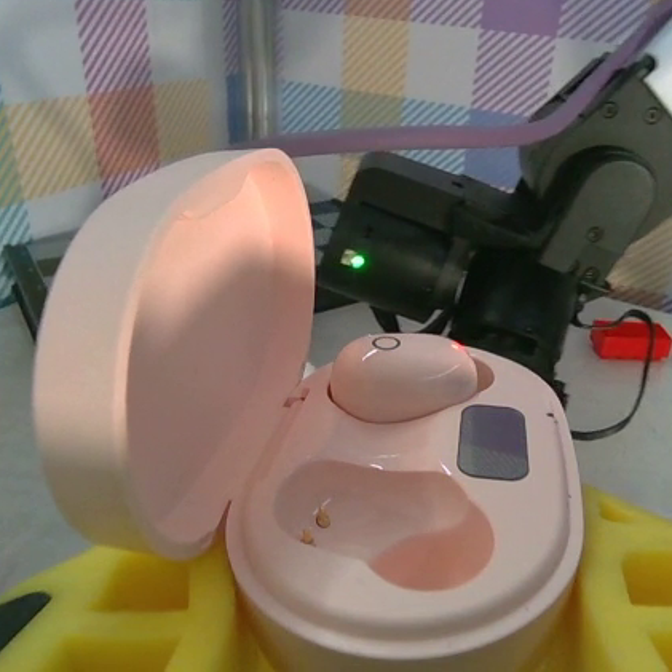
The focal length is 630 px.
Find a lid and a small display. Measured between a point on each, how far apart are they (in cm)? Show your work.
Lid: pixel (174, 340), depth ≈ 7.4 cm
Small display: pixel (494, 431), depth ≈ 7.9 cm
Gap in the image plane ≈ 4.0 cm
Depth gap = 7.9 - 7.4 = 0.5 cm
Total distance = √(gap in the image plane² + depth gap²) = √(4.0² + 0.5²) = 4.0 cm
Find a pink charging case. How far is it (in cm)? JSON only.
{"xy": [419, 543], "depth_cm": 6.6}
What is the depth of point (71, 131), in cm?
60.9
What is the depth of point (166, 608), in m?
0.066
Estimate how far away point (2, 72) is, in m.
0.535
